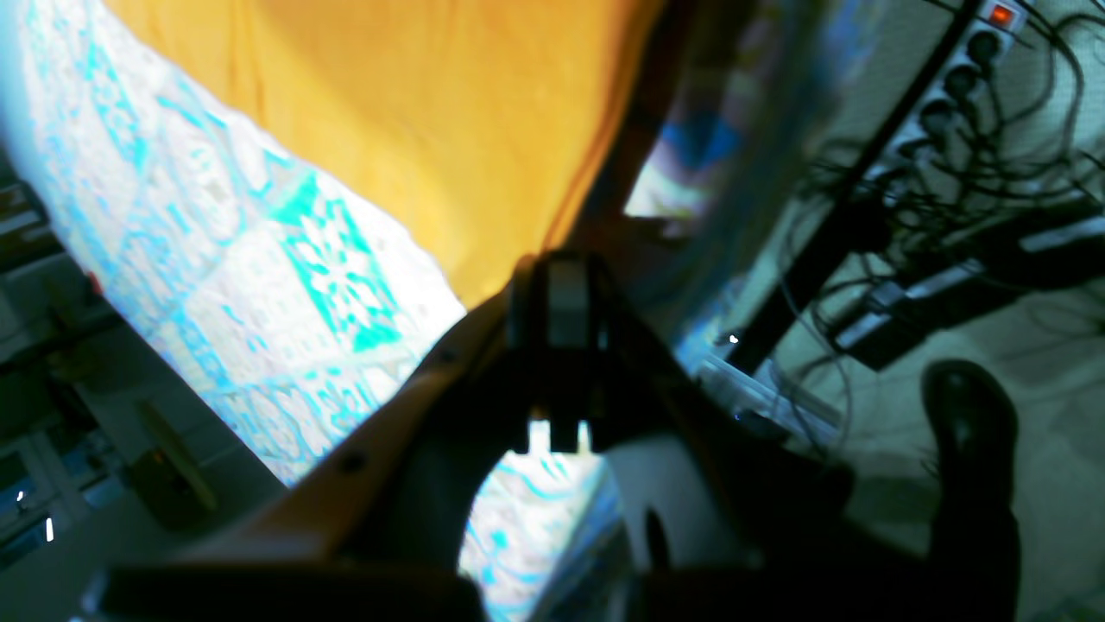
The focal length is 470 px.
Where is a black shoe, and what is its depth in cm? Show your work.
Location: (969, 407)
Opposite edges: (959, 360), (990, 501)
Apparent span = √((990 − 959)² + (501 − 360)²) = 144 px
Actual span ≈ 23.6 cm
Distance = focal length × actual span / apparent span = 470 × 23.6 / 144 = 77.0 cm
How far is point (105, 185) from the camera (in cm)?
42.5
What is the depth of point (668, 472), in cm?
7.2
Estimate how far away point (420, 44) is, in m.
0.129
